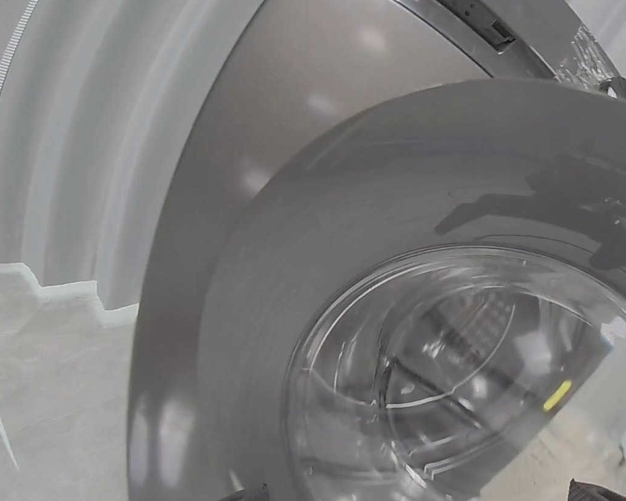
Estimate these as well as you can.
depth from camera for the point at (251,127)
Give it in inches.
roughly 9.6 in
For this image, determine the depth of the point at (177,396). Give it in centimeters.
roughly 31.1 cm
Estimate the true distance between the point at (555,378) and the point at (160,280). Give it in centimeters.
roughly 50.4 cm
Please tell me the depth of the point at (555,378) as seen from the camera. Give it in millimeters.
roughly 337 mm
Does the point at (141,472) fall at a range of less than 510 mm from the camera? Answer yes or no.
yes
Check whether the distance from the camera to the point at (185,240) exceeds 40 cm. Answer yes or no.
no
